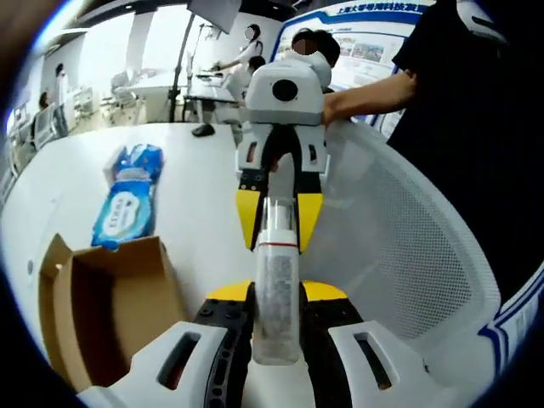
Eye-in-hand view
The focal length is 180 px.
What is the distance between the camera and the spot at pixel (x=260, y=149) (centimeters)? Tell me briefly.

The camera is 16.5 cm from the spot at pixel (x=260, y=149).

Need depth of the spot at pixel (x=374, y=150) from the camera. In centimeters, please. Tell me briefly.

Approximately 24.6 cm.

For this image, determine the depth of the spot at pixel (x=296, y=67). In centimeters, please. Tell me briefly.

Roughly 12.7 cm.

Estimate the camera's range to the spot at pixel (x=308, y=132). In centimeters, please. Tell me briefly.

It's roughly 17.2 cm from the lens.

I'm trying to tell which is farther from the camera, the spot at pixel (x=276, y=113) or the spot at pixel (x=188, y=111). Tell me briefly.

The spot at pixel (x=188, y=111), by depth.

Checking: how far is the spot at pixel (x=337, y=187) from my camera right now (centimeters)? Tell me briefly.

That's 29.2 cm.

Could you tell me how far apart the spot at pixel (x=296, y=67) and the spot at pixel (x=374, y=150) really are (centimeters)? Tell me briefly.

18.3 cm or so.

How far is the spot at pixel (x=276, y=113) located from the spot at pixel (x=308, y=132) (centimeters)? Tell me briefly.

About 3.7 cm apart.

